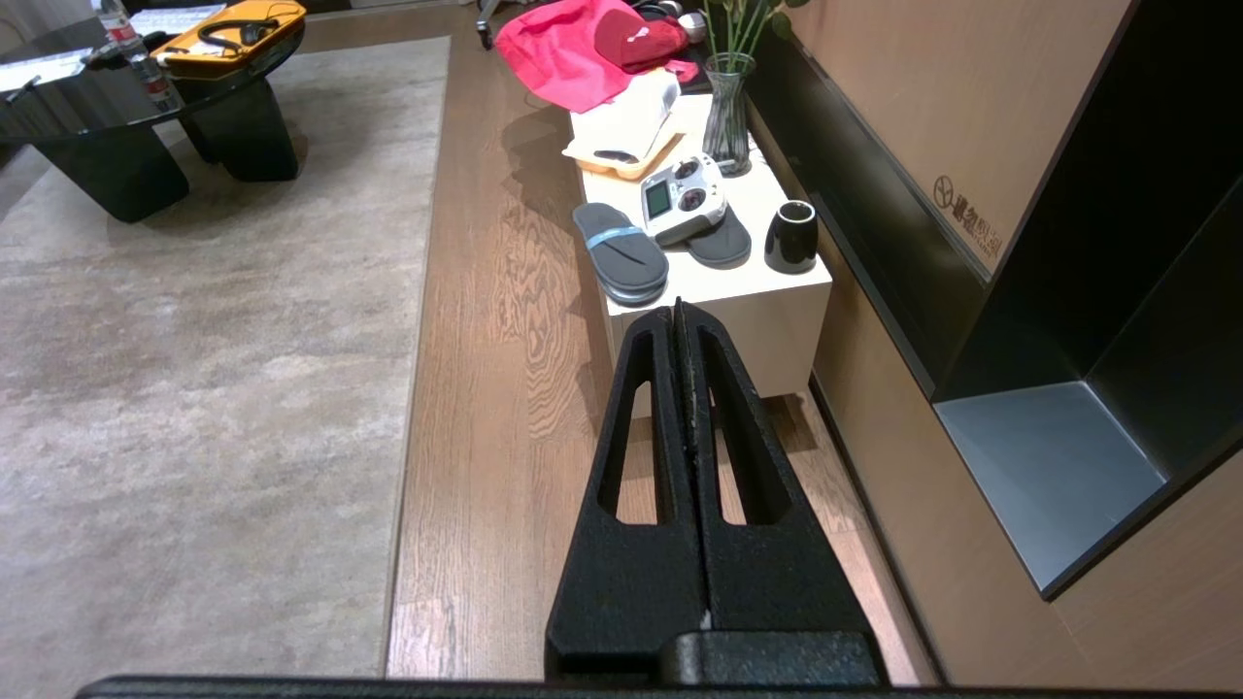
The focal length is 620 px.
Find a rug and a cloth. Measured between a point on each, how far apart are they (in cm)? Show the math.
Rug: pixel (209, 326), depth: about 165.6 cm
Cloth: pixel (641, 42), depth: about 157.8 cm
Offset in the image plane: about 135.7 cm
Depth offset = 165.6 - 157.8 = 7.8 cm
Straight-line distance = sqrt(offset in the image plane^2 + depth offset^2) = sqrt(135.7^2 + 7.8^2) = 135.9 cm
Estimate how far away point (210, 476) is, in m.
1.331
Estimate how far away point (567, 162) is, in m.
2.067
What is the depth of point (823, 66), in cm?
110.0
